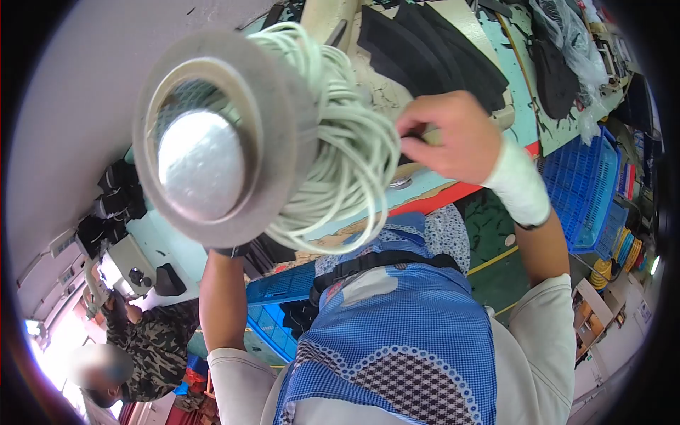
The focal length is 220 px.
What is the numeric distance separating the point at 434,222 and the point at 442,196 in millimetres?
86

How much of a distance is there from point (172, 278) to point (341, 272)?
2.095 feet

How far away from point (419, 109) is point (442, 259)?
0.263m

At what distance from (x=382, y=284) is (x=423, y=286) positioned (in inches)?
2.22

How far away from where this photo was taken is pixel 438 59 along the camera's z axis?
17.9cm

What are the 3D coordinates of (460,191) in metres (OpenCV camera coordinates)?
(0.274, -0.037, 0.432)

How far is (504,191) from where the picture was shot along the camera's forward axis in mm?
150

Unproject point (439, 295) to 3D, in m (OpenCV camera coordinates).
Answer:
(0.129, 0.112, 0.240)

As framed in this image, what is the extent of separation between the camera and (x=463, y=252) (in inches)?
13.80

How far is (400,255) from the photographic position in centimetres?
31.5

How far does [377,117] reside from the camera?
0.059 meters

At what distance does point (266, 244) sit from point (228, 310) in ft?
0.824

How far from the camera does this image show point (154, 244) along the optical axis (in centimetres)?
54.6

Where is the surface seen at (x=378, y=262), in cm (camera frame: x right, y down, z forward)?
(6.0, 8.2, 31.7)

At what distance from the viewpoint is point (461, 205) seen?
1.246 metres

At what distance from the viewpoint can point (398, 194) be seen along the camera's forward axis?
0.425 metres

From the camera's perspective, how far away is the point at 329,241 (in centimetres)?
47.5
